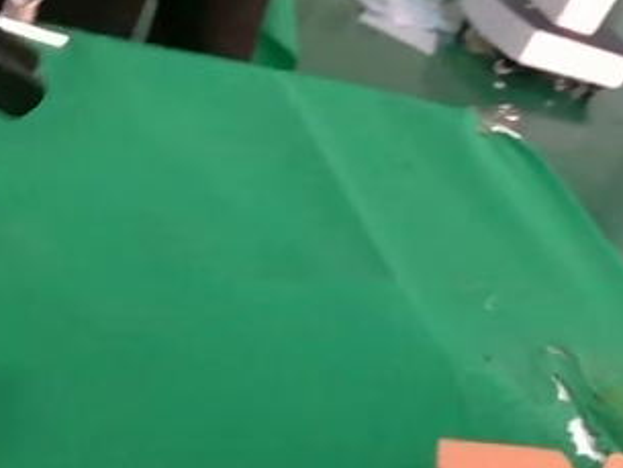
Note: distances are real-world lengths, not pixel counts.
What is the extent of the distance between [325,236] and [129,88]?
0.639 ft

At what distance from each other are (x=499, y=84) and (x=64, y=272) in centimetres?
282.2

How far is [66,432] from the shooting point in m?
0.400

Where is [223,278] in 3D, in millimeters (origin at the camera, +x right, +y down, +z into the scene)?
(-54, 28, 524)

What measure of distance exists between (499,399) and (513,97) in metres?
2.657

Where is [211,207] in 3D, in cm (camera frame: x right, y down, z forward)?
(-6.7, -1.9, 57.3)

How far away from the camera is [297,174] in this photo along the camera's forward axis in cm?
64.8

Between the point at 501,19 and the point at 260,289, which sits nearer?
the point at 260,289

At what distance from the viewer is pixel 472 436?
499 millimetres

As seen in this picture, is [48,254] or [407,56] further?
[407,56]

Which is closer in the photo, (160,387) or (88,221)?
(160,387)

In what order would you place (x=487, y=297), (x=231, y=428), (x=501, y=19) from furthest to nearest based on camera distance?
1. (x=501, y=19)
2. (x=487, y=297)
3. (x=231, y=428)

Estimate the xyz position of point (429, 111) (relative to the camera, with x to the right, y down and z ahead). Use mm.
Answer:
(126, -130, 837)

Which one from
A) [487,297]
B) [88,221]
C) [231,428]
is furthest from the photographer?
[487,297]

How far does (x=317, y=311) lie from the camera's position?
534 mm

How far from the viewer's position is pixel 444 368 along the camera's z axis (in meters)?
0.536

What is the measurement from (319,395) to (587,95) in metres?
3.116

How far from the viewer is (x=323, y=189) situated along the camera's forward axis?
2.123 ft

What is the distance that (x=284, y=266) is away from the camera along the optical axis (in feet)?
1.819

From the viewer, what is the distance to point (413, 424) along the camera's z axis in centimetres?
48.9

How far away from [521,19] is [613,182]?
692 mm

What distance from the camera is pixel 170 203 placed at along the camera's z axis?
1.837 ft

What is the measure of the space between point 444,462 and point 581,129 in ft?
9.338
